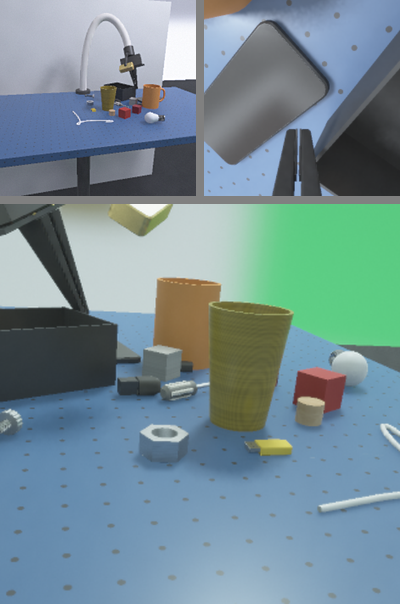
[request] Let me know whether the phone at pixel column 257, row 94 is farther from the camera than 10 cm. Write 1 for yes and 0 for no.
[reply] 1
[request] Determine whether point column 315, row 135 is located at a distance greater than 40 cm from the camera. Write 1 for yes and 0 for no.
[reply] 0
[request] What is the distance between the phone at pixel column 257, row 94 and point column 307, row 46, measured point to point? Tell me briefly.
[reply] Close to 6.0 cm.
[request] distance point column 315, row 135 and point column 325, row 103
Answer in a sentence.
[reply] They're about 3.4 cm apart.
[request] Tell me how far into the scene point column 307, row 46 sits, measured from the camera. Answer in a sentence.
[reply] The camera is 17.8 cm from point column 307, row 46.
